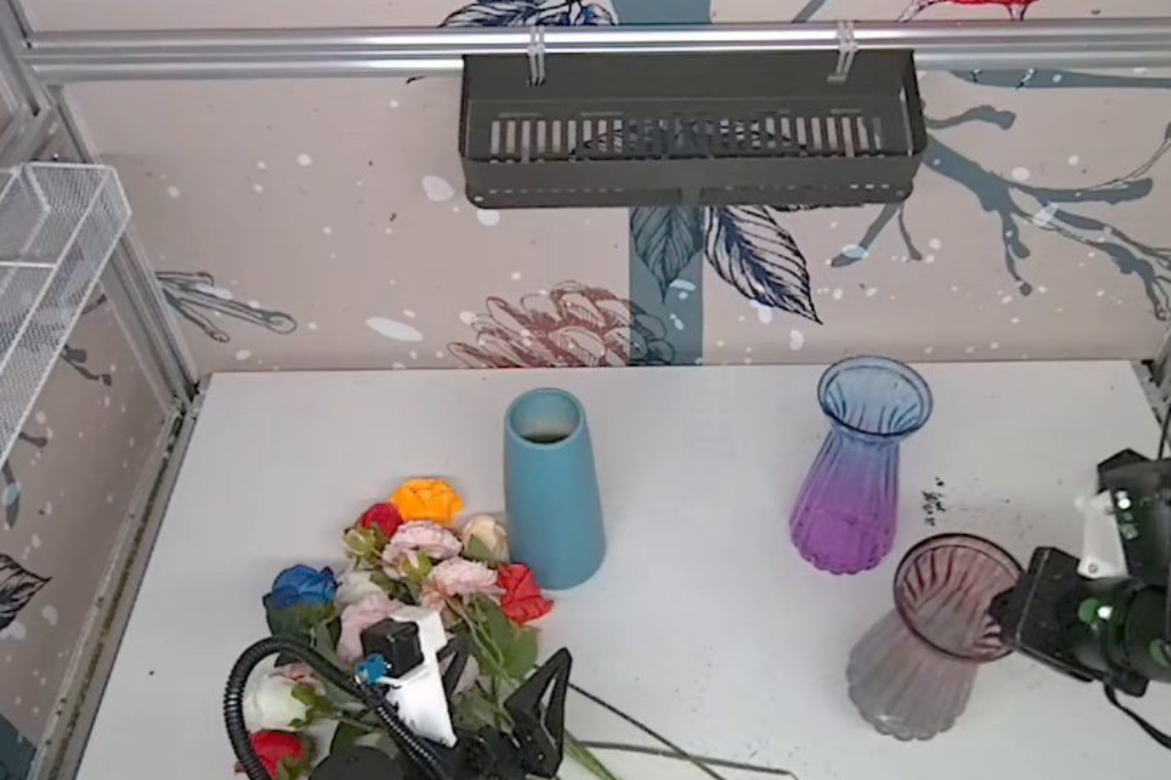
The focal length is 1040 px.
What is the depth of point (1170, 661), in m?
0.527
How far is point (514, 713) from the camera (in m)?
0.696
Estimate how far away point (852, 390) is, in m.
0.951
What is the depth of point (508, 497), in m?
0.984
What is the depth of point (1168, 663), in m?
0.528
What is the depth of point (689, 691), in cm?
97.6
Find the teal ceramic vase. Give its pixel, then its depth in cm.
(559, 504), 93.3 cm
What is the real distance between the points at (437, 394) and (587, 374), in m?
0.186
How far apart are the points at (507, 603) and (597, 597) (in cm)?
10.1
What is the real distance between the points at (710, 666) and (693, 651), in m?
0.022
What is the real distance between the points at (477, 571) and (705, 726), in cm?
25.3
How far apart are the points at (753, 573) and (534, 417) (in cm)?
30.3
